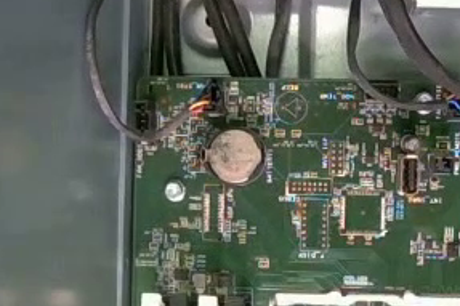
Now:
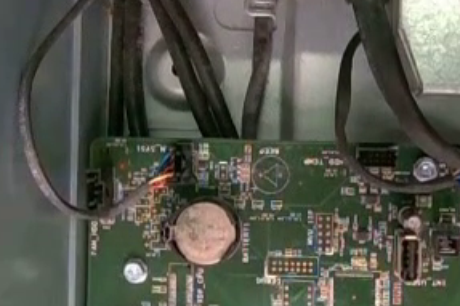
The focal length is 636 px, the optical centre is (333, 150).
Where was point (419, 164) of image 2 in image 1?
[418, 98]
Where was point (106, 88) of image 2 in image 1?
[148, 37]
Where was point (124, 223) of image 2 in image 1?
[165, 150]
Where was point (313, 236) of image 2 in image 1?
[327, 160]
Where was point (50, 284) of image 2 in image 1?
[105, 195]
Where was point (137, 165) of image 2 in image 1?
[176, 100]
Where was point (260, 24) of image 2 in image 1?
out of view
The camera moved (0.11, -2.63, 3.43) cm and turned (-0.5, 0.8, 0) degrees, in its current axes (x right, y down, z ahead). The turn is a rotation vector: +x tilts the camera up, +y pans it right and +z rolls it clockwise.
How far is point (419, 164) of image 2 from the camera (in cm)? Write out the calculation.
In image 1: (418, 98)
Lens distortion: small
Without the rotation = (418, 98) rotated by (0.5, -0.8, 0) degrees = (409, 93)
Disparity in y = 93 - 164 = -71 px
Pixels from centre = 93 - 150 = -57 px
Depth = (focal length × move down - pixels from centre × move ahead) / disparity = (636 × (-2.63) - (-57) × 3.43) / (-71) = (-1672.68 - (-195.51)) / (-71) = -1477.17 / (-71) = 20.8 cm
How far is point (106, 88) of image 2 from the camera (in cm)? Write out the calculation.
In image 1: (148, 37)
Lens distortion: small
Without the rotation = (148, 37) rotated by (0.5, -0.8, 0) degrees = (138, 31)
Disparity in y = 31 - 88 = -57 px
Pixels from centre = 31 - 150 = -119 px
Depth = (focal length × move down - pixels from centre × move ahead) / disparity = (636 × (-2.63) - (-119) × 3.43) / (-57) = (-1672.68 - (-408.17)) / (-57) = -1264.51 / (-57) = 22.2 cm
